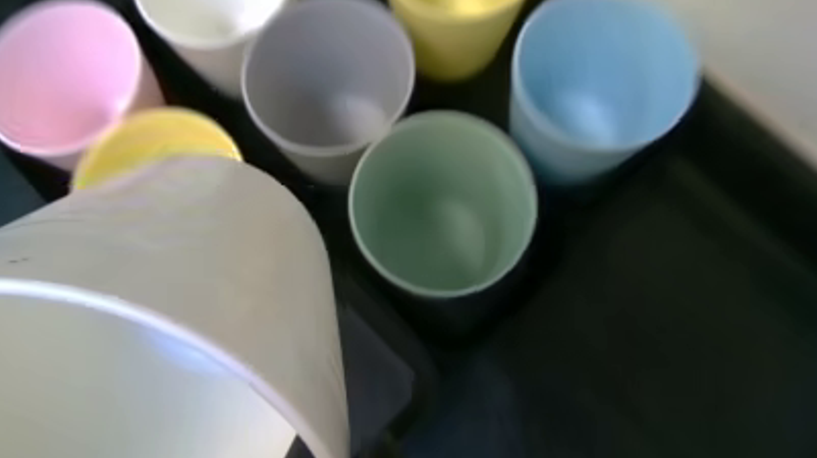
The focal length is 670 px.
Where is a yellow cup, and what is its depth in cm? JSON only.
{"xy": [164, 133], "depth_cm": 30.0}
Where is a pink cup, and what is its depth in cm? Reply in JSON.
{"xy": [64, 72], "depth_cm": 32.9}
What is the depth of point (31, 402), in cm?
10.9
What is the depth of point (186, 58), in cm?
31.3
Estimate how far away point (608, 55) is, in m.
0.29
